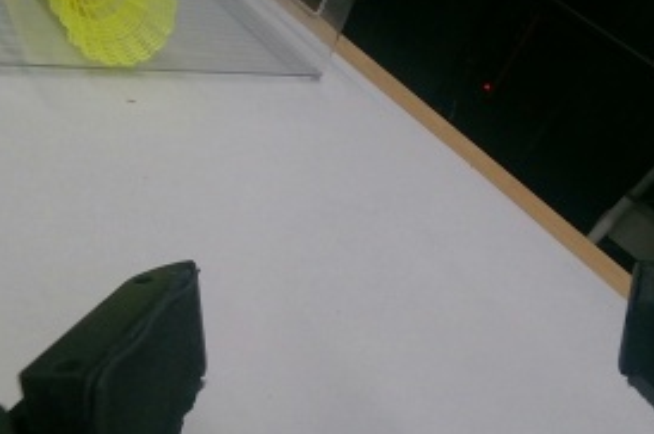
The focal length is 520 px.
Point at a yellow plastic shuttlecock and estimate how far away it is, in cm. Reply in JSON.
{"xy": [113, 3], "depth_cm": 28.1}
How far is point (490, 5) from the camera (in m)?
1.42
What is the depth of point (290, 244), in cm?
26.8
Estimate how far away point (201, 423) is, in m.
0.18
